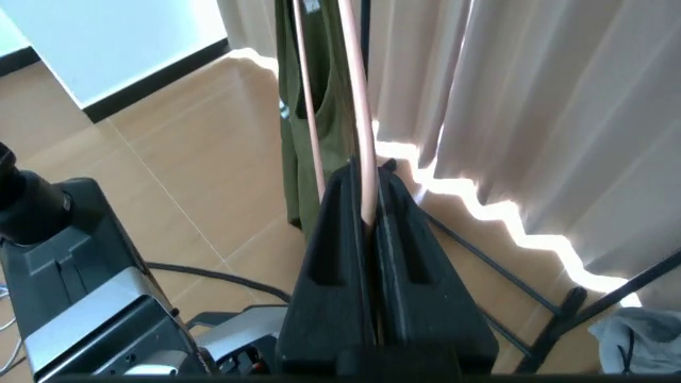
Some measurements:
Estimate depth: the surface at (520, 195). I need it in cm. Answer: About 111.1 centimetres.
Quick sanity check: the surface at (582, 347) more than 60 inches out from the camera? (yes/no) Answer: No.
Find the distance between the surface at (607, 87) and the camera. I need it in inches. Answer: About 28.3 inches.
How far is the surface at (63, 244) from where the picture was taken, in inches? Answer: About 18.1 inches.
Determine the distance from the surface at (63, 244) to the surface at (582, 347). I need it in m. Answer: About 1.144 metres.
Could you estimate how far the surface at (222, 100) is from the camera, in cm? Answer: About 165.3 centimetres.
